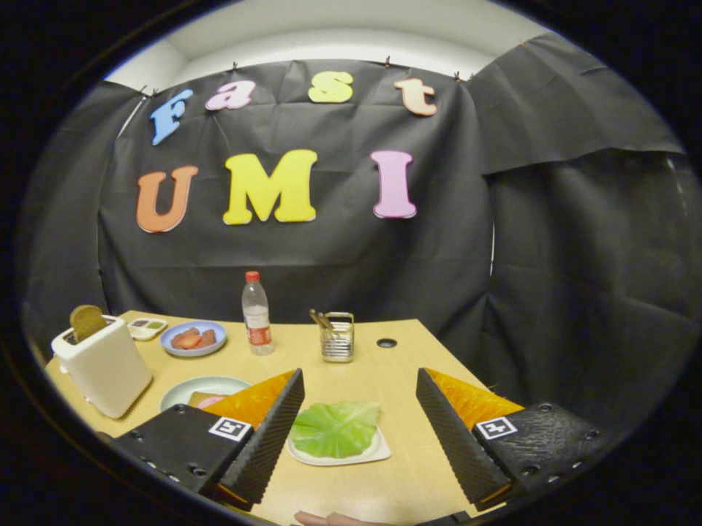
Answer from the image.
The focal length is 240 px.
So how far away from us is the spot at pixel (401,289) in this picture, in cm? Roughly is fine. It's about 93cm away.
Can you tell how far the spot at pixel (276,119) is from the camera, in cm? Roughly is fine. Around 77cm.
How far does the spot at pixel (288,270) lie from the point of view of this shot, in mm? Somewhere near 862mm.
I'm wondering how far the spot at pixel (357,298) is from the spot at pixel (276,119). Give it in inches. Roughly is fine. About 37in, straight-line.
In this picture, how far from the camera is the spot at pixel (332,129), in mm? About 809mm.
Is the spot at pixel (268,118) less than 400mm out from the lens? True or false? False.
